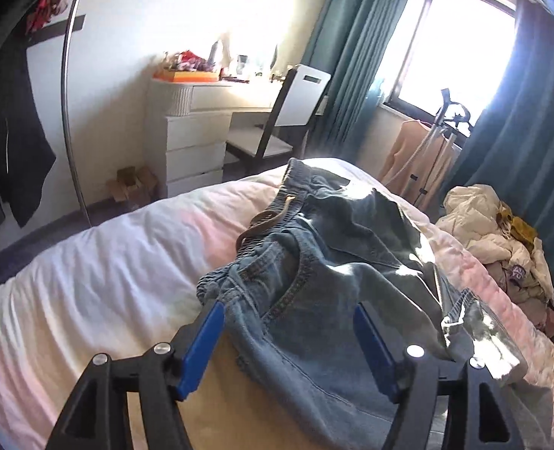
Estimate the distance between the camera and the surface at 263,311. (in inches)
8.0 inches
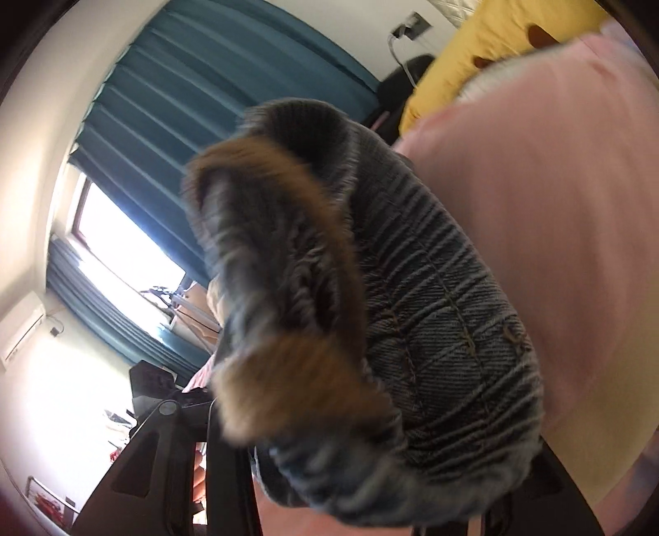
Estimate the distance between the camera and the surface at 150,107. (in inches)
39.7 inches
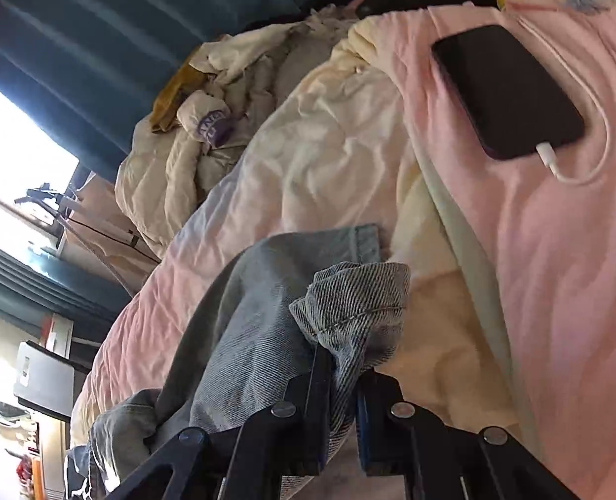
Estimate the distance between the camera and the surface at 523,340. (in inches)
4.6 inches
